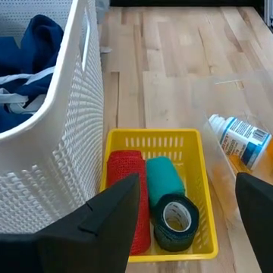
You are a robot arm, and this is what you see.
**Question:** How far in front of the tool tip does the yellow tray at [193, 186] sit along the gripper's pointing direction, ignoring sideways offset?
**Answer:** 6.6 in

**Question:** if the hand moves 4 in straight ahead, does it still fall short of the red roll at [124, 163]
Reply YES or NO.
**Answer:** YES

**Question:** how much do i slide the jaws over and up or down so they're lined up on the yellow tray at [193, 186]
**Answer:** Right by 0.9 in, down by 4.0 in

